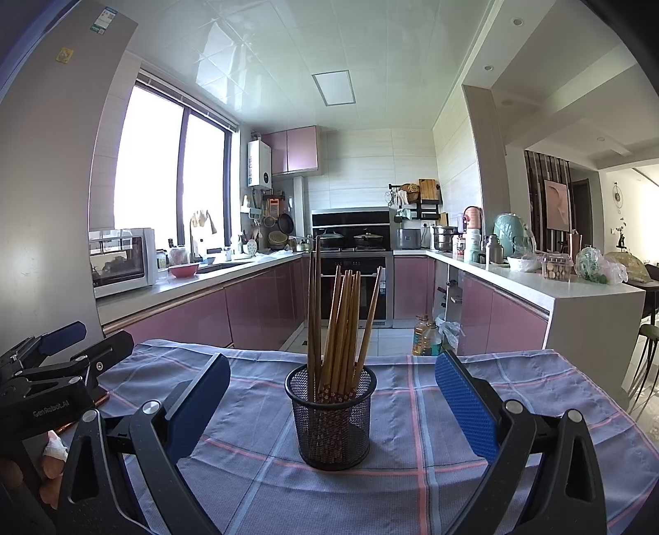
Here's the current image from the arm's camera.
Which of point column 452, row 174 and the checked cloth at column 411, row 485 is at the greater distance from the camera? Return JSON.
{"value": "point column 452, row 174"}
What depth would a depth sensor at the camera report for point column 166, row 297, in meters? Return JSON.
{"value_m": 0.80}
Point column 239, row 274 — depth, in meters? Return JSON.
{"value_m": 1.36}
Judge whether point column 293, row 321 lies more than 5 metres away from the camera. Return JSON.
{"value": false}
